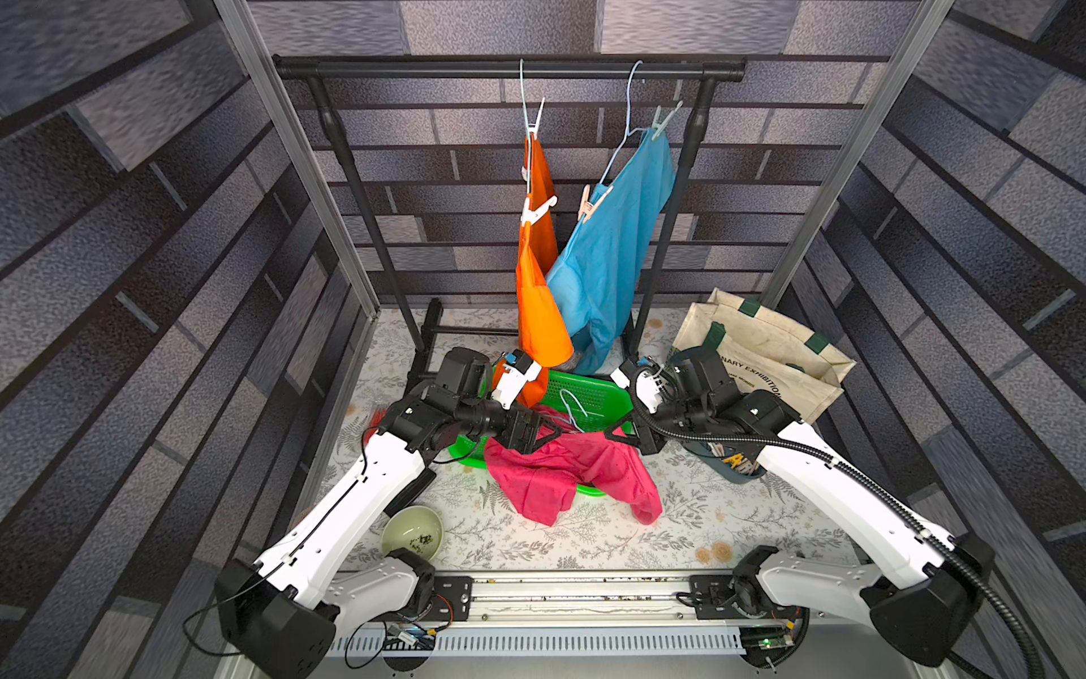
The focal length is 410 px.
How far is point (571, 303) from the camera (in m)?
0.699
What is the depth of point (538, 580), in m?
0.790
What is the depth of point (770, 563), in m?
0.659
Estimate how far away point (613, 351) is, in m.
1.133
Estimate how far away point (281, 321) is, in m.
0.855
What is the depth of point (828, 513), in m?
0.469
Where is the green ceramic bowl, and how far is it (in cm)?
(408, 529), 81.7 cm
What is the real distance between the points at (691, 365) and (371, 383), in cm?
82.9
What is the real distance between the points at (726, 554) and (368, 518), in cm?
68.9
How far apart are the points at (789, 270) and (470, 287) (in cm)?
90.6
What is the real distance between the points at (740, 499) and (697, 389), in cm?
44.6
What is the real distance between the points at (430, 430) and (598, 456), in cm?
34.8
